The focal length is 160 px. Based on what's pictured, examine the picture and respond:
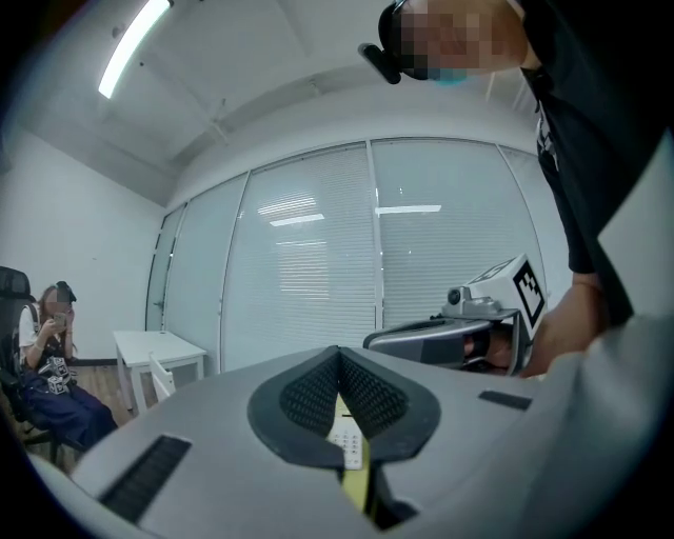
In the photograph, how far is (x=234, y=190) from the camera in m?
1.31

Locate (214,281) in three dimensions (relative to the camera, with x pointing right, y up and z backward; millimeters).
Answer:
(-996, -103, -1115)

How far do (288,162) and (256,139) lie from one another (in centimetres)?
80.9

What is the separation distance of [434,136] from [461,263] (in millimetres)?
1041

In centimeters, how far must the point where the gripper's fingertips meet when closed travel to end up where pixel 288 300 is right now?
89.5

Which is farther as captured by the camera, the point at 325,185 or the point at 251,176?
the point at 251,176

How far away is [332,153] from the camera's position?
3.637 ft

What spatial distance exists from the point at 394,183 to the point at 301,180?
681 mm

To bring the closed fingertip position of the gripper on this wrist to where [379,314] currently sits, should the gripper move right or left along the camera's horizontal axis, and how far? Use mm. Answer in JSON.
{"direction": "right", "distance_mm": 217}

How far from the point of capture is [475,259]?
715 millimetres

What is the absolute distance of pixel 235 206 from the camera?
1237mm

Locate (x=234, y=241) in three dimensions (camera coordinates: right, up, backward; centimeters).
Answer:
(-82.2, 22.3, -115.0)

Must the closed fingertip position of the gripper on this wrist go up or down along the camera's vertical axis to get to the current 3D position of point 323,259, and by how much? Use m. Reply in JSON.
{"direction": "up", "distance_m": 0.111}

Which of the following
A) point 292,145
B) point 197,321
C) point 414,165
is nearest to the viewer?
point 414,165

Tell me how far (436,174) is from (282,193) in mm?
1121

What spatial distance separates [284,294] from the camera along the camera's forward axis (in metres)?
0.95

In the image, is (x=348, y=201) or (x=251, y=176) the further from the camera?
(x=251, y=176)

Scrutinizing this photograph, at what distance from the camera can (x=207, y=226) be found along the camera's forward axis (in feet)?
4.26

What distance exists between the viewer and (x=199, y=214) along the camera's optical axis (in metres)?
1.41

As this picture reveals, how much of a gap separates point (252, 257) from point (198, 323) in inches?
31.84

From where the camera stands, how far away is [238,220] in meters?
1.19

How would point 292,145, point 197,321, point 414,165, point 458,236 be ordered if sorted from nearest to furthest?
point 458,236 < point 414,165 < point 197,321 < point 292,145

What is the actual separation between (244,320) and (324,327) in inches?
23.01

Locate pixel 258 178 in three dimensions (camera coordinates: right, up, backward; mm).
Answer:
(-706, 830, -1251)

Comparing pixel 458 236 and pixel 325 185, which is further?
pixel 325 185

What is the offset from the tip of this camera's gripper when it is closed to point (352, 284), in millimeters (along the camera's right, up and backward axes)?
(82, -33, -758)

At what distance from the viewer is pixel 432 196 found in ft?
2.79
